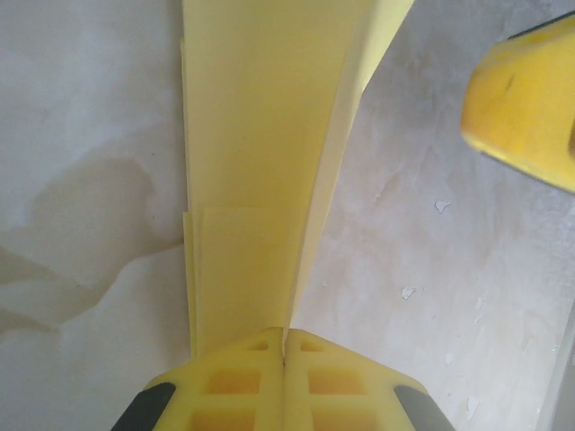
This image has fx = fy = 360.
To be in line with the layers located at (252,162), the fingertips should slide 0.009 m to the left.
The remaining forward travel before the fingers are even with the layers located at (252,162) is 0.019 m.
